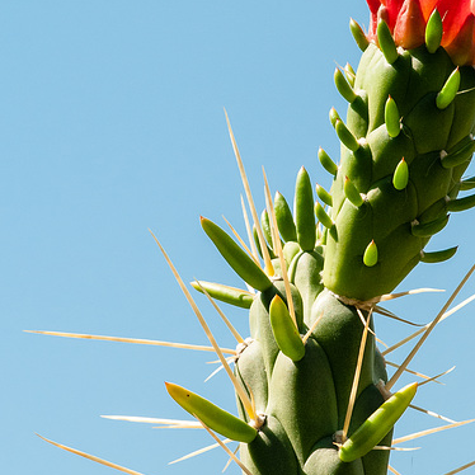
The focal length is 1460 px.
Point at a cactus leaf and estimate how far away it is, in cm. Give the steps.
Position in the image: (212, 414)
Edge pixels: (165, 386), (253, 440)
Span in pixels = sqrt((253 - 165)^2 + (440 - 386)^2) = 103 px
True span ≈ 2.4 cm
Distance = focal length * true span / span in pixels = 1460 * 2.4 / 103 = 34.0 cm
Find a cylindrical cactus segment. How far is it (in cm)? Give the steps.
Position in the image: (403, 161)
Edge pixels: (352, 299), (436, 32)
Span in pixels = sqrt((436 - 352)^2 + (299 - 32)^2) = 280 px
True span ≈ 6.8 cm
Distance = focal length * true span / span in pixels = 1460 * 6.8 / 280 = 35.5 cm
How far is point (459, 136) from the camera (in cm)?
35.5
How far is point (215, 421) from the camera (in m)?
0.335
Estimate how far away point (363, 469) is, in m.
0.343
